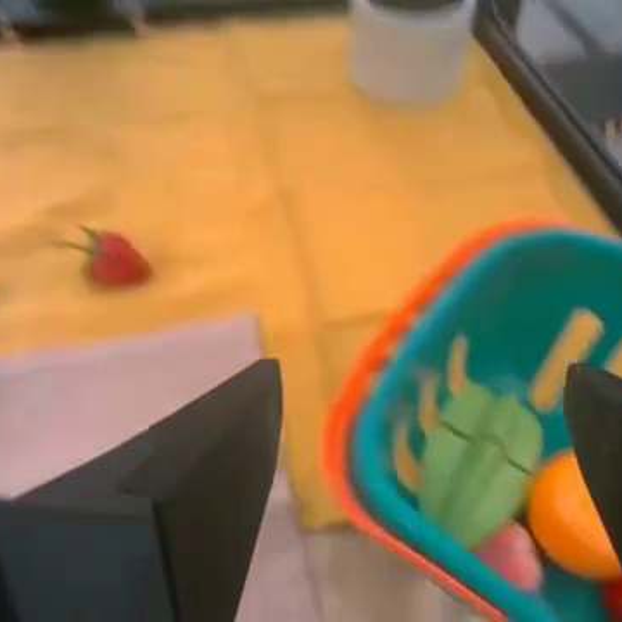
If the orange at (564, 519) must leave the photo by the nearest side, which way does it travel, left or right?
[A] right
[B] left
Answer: A
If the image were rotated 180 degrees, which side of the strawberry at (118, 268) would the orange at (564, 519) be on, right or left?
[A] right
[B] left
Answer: B
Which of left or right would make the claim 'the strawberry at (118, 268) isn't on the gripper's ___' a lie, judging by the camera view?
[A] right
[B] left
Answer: B
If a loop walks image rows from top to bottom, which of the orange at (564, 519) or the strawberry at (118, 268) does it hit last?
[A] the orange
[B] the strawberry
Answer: A
